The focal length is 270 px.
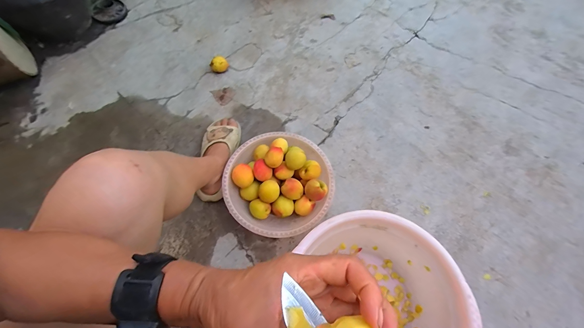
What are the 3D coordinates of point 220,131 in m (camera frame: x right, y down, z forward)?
(-0.200, -0.090, 0.739)

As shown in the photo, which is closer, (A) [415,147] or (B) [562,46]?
(A) [415,147]

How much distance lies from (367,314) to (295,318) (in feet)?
0.19

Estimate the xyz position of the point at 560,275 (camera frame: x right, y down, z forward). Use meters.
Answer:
(0.667, 0.278, 0.660)

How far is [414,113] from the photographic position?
86.5cm

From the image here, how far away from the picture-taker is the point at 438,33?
3.305ft

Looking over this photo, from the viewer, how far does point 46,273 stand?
211 millimetres

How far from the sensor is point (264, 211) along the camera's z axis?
26.49 inches

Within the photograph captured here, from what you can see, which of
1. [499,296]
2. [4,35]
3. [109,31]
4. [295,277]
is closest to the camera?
[295,277]

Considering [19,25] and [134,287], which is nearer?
[134,287]

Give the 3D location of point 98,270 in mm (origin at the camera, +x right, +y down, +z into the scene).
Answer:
(-161, 88, 220)

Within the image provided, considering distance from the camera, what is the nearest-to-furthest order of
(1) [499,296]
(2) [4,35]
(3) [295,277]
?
(3) [295,277] < (1) [499,296] < (2) [4,35]

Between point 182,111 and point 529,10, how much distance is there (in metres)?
1.40

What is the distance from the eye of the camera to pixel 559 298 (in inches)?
25.39

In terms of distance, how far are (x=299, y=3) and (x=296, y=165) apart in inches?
30.10

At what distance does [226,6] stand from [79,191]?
3.273 feet

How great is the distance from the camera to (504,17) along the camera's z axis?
105.1 cm

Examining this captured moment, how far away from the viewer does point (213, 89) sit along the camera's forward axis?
865 millimetres

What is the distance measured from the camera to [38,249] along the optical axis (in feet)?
0.73

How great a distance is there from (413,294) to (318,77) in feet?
2.30

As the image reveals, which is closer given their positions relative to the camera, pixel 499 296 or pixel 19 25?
pixel 499 296

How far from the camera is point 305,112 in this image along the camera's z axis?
853 mm

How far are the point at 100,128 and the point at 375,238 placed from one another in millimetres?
821
